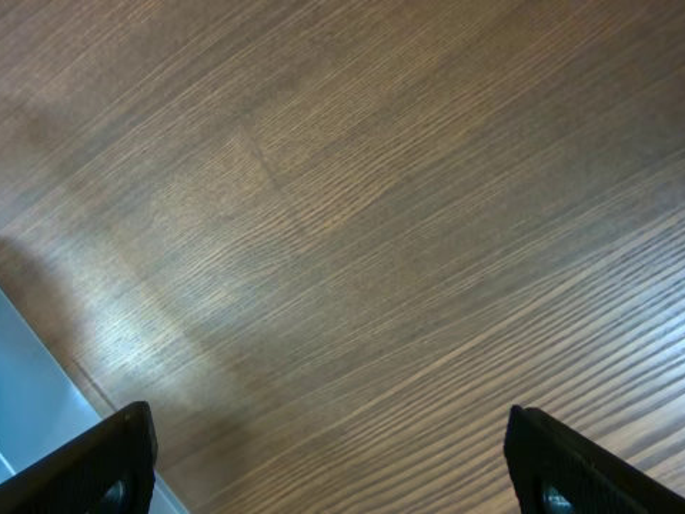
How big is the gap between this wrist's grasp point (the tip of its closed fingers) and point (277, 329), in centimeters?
25.6

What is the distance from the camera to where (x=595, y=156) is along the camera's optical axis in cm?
30.9

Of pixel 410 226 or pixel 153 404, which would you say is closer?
pixel 410 226

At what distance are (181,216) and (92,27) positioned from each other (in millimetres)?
159

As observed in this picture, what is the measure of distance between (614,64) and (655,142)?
0.190ft

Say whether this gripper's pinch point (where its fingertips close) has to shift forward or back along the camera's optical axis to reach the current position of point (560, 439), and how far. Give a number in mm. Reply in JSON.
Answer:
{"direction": "back", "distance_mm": 20}

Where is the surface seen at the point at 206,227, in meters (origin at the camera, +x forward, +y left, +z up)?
(0.347, 0.102, 0.022)

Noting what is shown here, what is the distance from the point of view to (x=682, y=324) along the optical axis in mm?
310

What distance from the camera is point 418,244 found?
32.8cm

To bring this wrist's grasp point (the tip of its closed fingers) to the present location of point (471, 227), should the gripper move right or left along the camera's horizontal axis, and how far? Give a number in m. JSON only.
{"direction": "right", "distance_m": 0.090}

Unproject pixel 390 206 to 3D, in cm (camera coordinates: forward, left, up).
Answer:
(32.9, -3.4, 3.6)

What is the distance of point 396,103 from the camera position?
323 millimetres

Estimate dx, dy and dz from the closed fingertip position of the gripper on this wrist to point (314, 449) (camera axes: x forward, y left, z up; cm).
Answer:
(25.4, 2.1, -11.0)

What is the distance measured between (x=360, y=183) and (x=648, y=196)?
0.194 meters

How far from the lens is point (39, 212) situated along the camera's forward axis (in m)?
0.364

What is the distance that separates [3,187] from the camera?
14.44 inches

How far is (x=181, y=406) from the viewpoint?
360 millimetres

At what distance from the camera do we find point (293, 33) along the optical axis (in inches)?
12.95

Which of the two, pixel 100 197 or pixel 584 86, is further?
pixel 100 197

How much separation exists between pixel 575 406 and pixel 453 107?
225mm

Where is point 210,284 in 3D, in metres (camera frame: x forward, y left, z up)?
(0.350, 0.100, -0.021)

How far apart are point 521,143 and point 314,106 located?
146mm

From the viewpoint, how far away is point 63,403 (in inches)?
13.93

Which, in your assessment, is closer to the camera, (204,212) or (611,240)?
(611,240)

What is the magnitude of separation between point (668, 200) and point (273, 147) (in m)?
0.272
